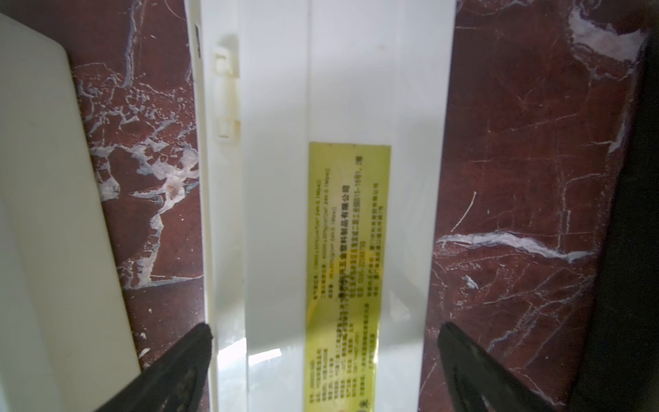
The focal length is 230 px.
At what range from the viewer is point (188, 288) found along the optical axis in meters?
0.183

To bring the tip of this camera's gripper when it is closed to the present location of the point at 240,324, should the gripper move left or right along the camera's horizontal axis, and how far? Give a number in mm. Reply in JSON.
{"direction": "left", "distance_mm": 31}

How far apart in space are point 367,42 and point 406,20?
0.051 ft

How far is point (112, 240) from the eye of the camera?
0.176 metres

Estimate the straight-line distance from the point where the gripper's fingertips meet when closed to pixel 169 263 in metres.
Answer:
0.147

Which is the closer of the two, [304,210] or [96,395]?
[304,210]

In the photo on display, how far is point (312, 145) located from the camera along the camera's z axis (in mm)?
77

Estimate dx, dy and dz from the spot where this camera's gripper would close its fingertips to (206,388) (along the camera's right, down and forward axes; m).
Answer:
(-0.092, 0.083, 0.083)

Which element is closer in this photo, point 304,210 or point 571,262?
point 304,210

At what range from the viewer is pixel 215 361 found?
8.8 cm

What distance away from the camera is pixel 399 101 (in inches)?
3.16

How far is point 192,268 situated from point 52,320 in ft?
0.239

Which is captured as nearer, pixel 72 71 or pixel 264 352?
pixel 264 352

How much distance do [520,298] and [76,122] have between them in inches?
14.16

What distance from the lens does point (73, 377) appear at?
137 millimetres

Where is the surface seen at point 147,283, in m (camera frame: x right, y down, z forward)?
(-0.138, 0.059, 0.181)

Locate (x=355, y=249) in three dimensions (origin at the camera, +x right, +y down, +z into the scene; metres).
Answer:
(0.011, 0.016, 0.084)

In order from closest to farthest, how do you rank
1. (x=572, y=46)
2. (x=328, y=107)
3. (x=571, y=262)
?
(x=328, y=107)
(x=572, y=46)
(x=571, y=262)

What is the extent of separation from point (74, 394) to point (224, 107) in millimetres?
187

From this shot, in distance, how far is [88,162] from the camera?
16.3cm

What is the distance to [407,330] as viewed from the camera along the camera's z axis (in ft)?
0.303

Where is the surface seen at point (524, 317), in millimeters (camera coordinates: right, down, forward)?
(170, 91, 196)

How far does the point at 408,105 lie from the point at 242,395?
11.8 centimetres

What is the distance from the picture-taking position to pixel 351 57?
76 mm

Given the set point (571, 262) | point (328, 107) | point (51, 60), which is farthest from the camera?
point (571, 262)

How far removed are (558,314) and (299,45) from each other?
0.277 metres

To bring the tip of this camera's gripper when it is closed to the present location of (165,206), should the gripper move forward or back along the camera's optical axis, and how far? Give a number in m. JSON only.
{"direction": "forward", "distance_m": 0.078}
